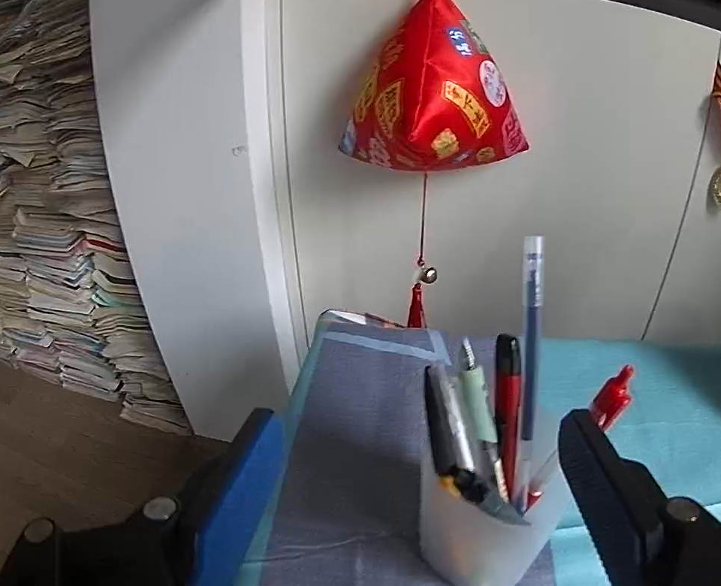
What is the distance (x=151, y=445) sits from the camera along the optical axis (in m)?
0.927

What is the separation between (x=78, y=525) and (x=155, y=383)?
367 mm

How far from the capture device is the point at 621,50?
404mm

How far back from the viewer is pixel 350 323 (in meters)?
0.427

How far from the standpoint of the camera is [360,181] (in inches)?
22.34

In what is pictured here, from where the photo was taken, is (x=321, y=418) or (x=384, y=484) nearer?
(x=384, y=484)

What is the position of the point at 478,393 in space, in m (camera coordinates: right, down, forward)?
(0.053, 0.046, 0.202)

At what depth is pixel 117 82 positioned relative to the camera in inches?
19.18

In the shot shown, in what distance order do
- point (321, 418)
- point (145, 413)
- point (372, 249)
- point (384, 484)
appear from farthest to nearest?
1. point (145, 413)
2. point (372, 249)
3. point (321, 418)
4. point (384, 484)

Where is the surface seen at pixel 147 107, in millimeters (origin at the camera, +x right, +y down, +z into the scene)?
(-273, -228, 500)

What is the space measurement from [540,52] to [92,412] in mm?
1190

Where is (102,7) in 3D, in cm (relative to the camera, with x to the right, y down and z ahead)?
(-34.2, -35.2, 43.3)

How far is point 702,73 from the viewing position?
38.6 centimetres

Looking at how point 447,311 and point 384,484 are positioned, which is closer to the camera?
point 384,484

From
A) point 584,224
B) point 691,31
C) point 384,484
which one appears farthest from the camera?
point 584,224

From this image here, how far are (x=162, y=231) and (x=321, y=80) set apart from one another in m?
0.296

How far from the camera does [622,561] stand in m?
0.065

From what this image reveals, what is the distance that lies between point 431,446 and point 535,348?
0.065 m

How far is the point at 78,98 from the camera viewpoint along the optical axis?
1.940 feet

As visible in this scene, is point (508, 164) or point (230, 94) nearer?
point (230, 94)

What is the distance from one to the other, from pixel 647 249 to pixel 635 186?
0.095 m

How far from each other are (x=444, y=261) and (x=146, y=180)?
419 mm

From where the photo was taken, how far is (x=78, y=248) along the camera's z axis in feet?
2.592
